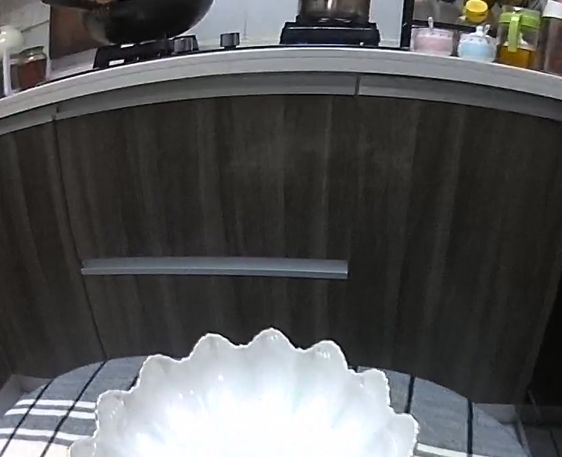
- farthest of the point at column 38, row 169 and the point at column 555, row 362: the point at column 38, row 169
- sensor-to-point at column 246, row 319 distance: 37 inches
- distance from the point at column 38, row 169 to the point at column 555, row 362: 44 inches
